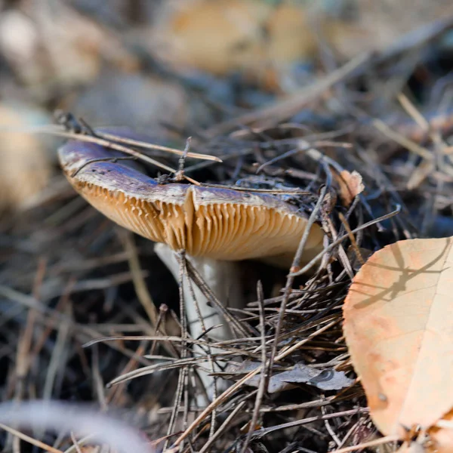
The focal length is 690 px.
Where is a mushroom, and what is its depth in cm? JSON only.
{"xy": [192, 226], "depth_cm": 17.6}
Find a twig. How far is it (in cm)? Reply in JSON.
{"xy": [263, 374], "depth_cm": 16.2}
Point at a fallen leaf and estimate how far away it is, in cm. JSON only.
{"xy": [291, 377], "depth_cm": 17.1}
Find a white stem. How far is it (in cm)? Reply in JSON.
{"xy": [210, 315], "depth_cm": 19.4}
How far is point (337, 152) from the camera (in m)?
0.239
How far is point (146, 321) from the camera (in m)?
0.233
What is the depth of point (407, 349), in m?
0.156
